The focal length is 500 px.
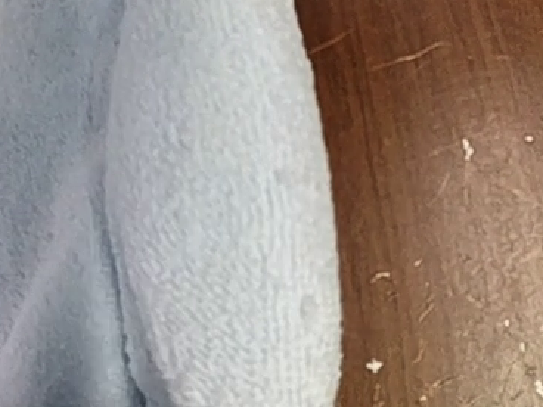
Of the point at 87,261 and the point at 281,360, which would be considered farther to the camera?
the point at 87,261

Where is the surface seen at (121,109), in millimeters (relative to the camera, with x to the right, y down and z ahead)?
(-26, -16, 82)

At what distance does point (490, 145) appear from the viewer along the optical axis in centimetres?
13.0

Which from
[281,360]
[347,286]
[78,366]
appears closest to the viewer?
[281,360]

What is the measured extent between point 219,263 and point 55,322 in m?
0.054

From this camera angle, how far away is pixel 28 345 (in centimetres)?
10.2

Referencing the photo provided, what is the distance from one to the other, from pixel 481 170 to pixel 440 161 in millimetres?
12

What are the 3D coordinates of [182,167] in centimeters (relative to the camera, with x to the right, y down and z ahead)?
(-1.4, -0.6, 7.6)

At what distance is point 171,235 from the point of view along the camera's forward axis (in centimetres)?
7.4

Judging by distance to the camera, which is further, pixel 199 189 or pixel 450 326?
pixel 450 326

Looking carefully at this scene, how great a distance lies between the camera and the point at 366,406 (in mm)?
114

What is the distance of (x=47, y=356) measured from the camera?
10.1cm

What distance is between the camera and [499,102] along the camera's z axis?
13.3cm

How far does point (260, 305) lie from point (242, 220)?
0.013 metres

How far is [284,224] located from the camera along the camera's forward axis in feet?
0.245

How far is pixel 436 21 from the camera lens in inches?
5.58

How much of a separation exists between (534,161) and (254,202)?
0.095 meters

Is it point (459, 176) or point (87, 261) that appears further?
point (459, 176)

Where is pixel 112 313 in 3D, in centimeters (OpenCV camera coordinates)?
(-3.3, 2.4, 10.0)

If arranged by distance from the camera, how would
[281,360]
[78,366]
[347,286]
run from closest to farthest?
[281,360] → [78,366] → [347,286]

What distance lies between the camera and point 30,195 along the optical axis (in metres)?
0.116

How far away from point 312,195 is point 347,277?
1.95 inches

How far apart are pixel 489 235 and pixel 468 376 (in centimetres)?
3.7
